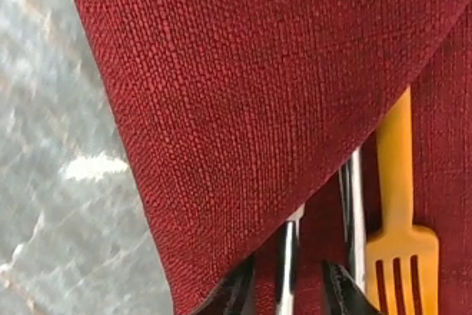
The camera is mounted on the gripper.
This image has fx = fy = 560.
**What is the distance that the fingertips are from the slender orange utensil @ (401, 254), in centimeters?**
About 3.0 cm.

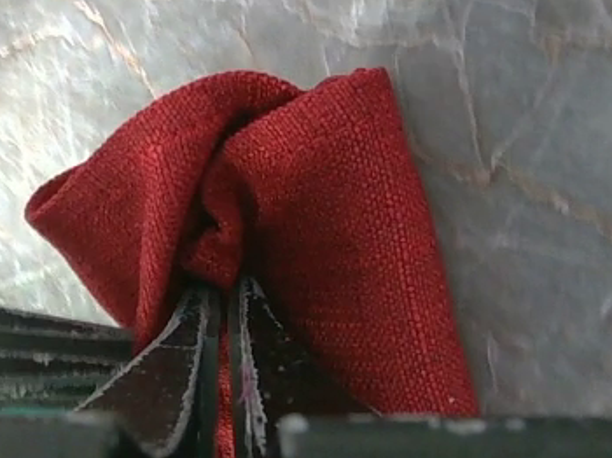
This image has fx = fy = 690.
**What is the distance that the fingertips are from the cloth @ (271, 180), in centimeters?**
About 3.9 cm.

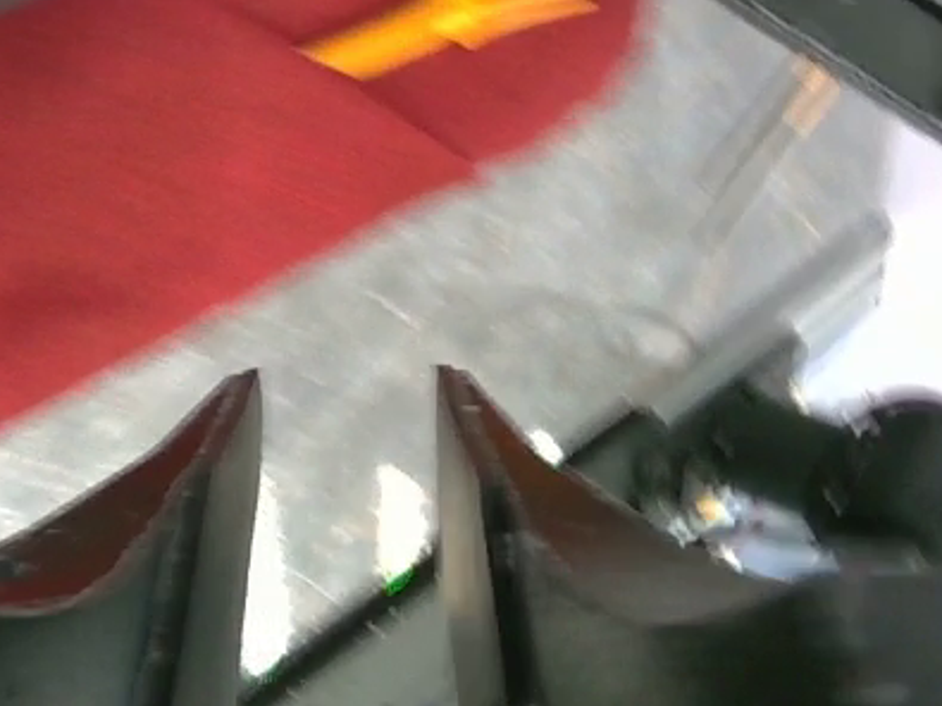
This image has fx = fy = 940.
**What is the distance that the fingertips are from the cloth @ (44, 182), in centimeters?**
About 8.2 cm.

